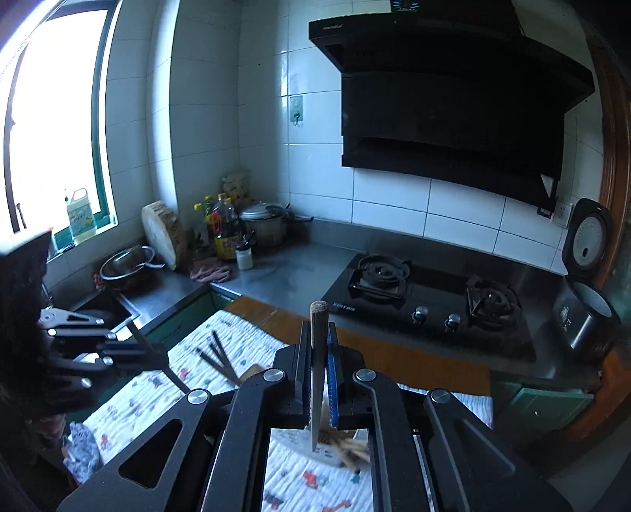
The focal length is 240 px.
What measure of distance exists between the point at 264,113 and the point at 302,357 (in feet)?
4.13

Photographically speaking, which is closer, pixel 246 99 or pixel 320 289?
pixel 320 289

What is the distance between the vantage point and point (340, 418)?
0.218ft

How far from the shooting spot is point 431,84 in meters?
0.59

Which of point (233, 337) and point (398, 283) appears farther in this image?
point (398, 283)

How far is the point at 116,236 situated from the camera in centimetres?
89.4

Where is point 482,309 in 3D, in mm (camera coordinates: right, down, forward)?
(555, 136, 654)

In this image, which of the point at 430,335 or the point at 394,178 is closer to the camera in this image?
the point at 430,335

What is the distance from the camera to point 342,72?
698mm

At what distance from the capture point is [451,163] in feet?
2.36

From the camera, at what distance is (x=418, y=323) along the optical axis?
0.67 metres

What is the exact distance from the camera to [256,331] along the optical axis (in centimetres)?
63.4

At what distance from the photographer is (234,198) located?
1.18 metres

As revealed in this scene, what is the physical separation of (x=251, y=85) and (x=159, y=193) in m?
0.73

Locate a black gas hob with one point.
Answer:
(429, 310)

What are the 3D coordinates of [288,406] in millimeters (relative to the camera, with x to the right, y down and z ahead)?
(-8, 45, 70)

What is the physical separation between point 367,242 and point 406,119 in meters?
0.55

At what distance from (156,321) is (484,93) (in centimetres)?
137.8
